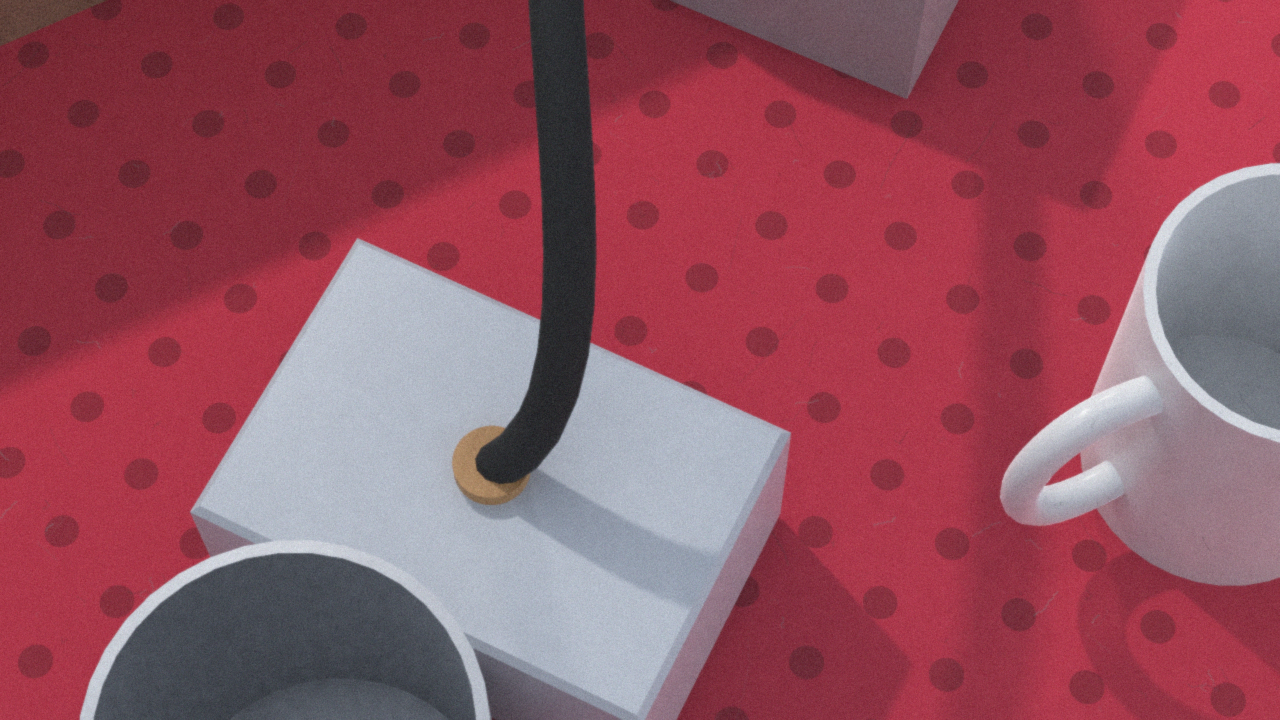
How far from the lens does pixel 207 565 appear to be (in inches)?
22.18

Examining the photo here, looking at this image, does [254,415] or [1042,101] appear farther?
[1042,101]

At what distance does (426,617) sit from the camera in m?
0.57

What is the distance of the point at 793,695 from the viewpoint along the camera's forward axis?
65.2 centimetres

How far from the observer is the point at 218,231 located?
71.0 centimetres

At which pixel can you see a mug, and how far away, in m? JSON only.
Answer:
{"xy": [1176, 437], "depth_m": 0.604}

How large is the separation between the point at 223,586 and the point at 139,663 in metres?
0.03

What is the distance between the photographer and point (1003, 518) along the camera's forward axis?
2.207 ft

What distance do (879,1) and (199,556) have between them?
0.24 m

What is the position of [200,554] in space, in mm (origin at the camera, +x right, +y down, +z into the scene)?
(-118, 52, 669)

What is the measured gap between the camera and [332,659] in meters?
0.64

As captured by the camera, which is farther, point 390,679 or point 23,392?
point 23,392

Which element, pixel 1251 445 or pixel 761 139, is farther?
pixel 761 139

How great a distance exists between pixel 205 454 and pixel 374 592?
120mm

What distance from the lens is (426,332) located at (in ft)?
2.07

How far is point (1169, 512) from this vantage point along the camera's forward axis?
25.05 inches

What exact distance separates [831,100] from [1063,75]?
0.07 metres

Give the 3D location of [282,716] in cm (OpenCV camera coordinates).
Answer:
(-9.3, 9.2, 64.6)
